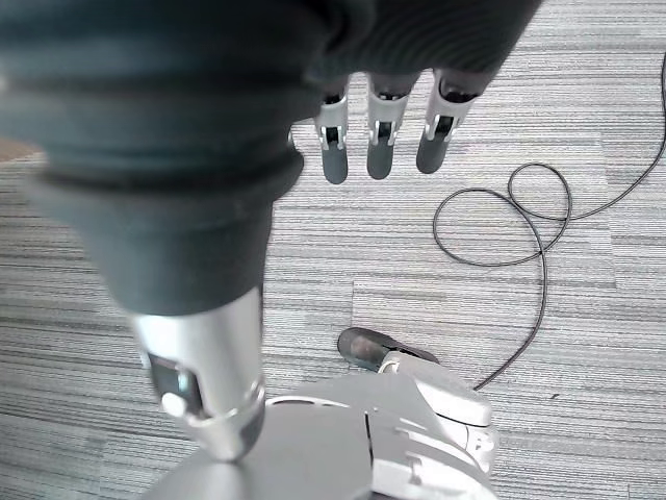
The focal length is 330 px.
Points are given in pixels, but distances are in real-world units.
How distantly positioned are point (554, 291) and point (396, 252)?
293 millimetres

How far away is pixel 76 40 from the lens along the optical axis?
0.040 m

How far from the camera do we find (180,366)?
7.1 cm

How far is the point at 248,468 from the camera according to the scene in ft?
0.360

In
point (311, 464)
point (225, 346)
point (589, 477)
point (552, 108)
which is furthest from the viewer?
point (552, 108)

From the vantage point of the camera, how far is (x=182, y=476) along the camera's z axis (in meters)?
0.102

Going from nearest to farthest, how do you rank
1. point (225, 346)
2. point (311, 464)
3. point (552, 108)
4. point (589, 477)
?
point (225, 346), point (311, 464), point (589, 477), point (552, 108)

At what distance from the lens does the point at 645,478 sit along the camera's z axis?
0.541 meters

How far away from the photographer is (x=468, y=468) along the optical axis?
157 mm

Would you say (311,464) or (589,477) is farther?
(589,477)

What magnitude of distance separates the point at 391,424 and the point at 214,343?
14.5cm

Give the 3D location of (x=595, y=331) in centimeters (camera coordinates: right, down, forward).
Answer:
(50.1, 11.8, 59.1)

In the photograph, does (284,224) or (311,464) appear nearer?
(311,464)

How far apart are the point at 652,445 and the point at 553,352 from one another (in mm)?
216

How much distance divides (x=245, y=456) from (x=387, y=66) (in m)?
0.120

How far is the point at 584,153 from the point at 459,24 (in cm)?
78.7

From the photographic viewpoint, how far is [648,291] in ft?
1.932

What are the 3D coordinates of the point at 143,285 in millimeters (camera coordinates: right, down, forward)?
(-32, 4, 60)

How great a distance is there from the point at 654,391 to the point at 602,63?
654 mm

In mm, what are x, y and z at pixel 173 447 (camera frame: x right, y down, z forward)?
(-285, 359, 653)

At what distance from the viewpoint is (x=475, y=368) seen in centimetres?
60.5

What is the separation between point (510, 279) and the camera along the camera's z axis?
62.5cm

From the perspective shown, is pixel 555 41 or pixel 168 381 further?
pixel 555 41
